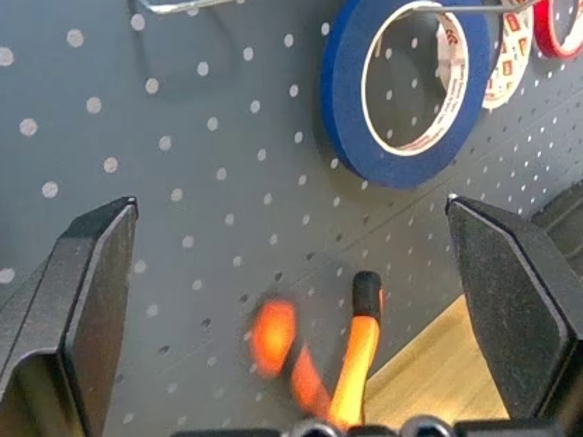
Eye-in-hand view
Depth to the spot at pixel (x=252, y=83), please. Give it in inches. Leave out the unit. 9.6
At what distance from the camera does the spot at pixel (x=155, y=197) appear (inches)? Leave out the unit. 8.9
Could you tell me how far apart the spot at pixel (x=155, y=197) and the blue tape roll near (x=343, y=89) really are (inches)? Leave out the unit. 4.0
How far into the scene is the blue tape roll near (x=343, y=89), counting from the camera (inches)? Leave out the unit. 10.2
